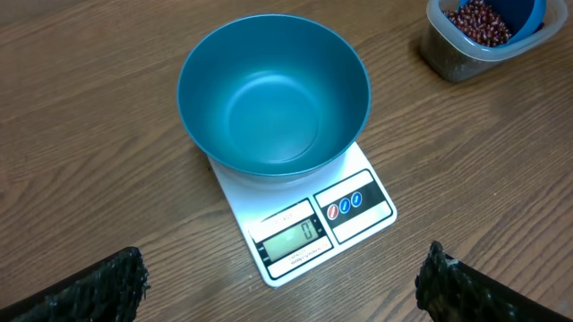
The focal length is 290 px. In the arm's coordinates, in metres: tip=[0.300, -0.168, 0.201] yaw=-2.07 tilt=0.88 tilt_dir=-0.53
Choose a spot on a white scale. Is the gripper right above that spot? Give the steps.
White scale: at (307, 216)
Spot straight below the gripper: (277, 282)
Error right in the image ≈ 0.029 m
Error up in the image ≈ 0.062 m
Image right, in the arm's axes = (cos(yaw), sin(yaw)) = (cos(-2.07), sin(-2.07)) = (-0.479, -0.878)
Image up, in the arm's axes = (-sin(yaw), cos(yaw)) = (0.878, -0.479)
Move = error right × image right + error up × image up = 0.029 × (-0.479, -0.878) + 0.062 × (0.878, -0.479) = (0.041, -0.055) m
Goal = tip + move = (0.300, -0.168) + (0.041, -0.055) = (0.341, -0.223) m
Length of the move = √(0.041² + (-0.055)²) = 0.069 m
Lined up (within 0.02 m)? 0.069 ≥ 0.02, so no
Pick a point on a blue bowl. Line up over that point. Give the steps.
Blue bowl: at (275, 95)
Spot straight below the gripper: (277, 282)
Error right in the image ≈ -0.006 m
Error up in the image ≈ 0.189 m
Image right, in the arm's axes = (cos(yaw), sin(yaw)) = (cos(-2.07), sin(-2.07)) = (-0.479, -0.878)
Image up, in the arm's axes = (-sin(yaw), cos(yaw)) = (0.878, -0.479)
Move = error right × image right + error up × image up = -0.006 × (-0.479, -0.878) + 0.189 × (0.878, -0.479) = (0.169, -0.085) m
Goal = tip + move = (0.300, -0.168) + (0.169, -0.085) = (0.469, -0.253) m
Length of the move = √(0.169² + (-0.085)²) = 0.189 m
Lined up before the move (within 0.02 m)? 0.189 ≥ 0.02, so no
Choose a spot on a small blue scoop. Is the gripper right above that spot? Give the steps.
Small blue scoop: at (522, 12)
Spot straight below the gripper: (277, 282)
Error right in the image ≈ 0.283 m
Error up in the image ≈ 0.296 m
Image right, in the arm's axes = (cos(yaw), sin(yaw)) = (cos(-2.07), sin(-2.07)) = (-0.479, -0.878)
Image up, in the arm's axes = (-sin(yaw), cos(yaw)) = (0.878, -0.479)
Move = error right × image right + error up × image up = 0.283 × (-0.479, -0.878) + 0.296 × (0.878, -0.479) = (0.124, -0.390) m
Goal = tip + move = (0.300, -0.168) + (0.124, -0.390) = (0.424, -0.558) m
Length of the move = √(0.124² + (-0.390)²) = 0.409 m
Lined up (within 0.02 m)? 0.409 ≥ 0.02, so no
